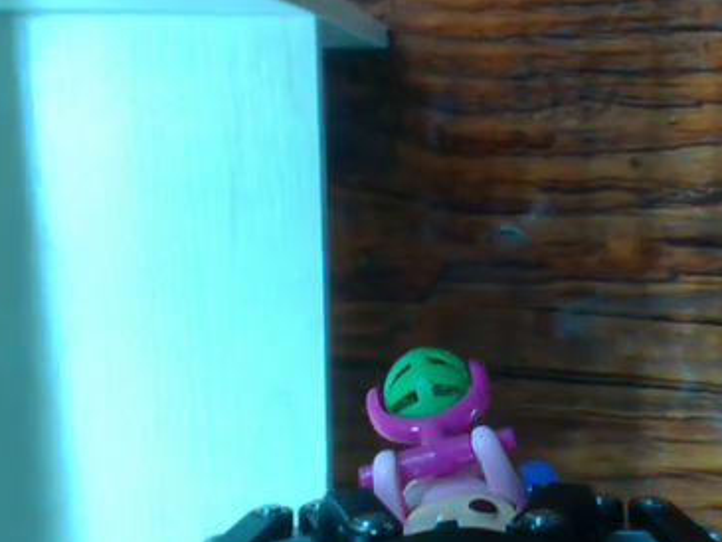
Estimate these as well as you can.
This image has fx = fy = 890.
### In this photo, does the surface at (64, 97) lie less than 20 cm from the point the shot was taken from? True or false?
False

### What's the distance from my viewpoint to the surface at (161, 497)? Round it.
31 cm

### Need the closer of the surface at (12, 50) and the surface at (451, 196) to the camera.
The surface at (12, 50)

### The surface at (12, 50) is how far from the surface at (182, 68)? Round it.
5 cm

